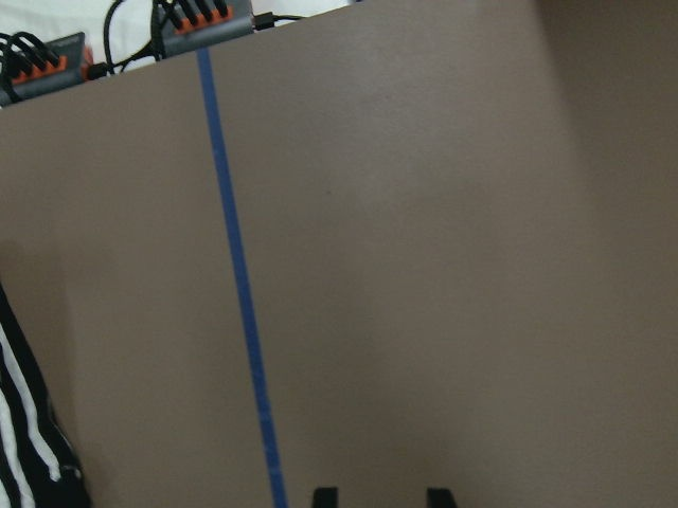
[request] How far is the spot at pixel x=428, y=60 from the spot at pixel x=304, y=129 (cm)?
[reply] 10.4
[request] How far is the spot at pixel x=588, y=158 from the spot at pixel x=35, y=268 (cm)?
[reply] 42.2
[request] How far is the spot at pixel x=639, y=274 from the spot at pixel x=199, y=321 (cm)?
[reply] 31.0
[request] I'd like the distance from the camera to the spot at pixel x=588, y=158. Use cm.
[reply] 33.9
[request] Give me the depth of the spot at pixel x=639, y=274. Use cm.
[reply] 32.9
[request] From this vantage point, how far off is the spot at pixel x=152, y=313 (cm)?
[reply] 37.0
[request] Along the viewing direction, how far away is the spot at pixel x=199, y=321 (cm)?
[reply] 36.5
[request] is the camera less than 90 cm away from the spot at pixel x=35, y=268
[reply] Yes.
